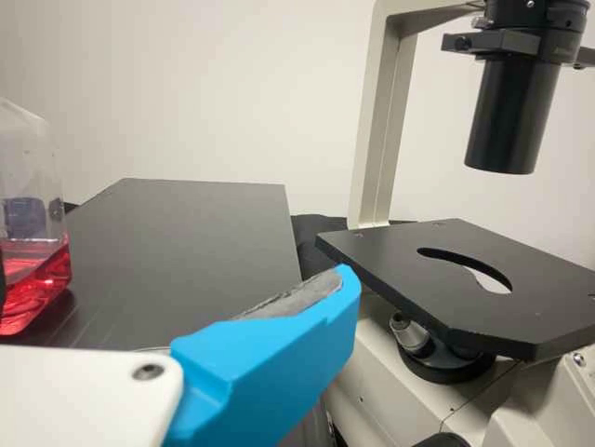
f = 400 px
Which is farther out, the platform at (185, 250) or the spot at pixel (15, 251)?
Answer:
the platform at (185, 250)
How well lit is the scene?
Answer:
The scene is evenly lit, and the main objects are easy to see.
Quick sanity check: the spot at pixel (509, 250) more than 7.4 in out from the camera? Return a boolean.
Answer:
true
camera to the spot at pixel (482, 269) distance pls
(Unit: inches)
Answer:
12.9 in
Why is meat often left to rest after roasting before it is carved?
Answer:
Resting helps the meat hold on to its juices when it is cut.
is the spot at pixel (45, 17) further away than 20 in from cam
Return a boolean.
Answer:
true
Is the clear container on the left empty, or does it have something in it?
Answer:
It is partly filled with a red liquid.
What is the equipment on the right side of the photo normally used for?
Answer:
Viewing very small things, magnified
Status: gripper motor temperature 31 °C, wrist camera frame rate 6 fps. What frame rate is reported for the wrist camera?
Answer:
6 fps
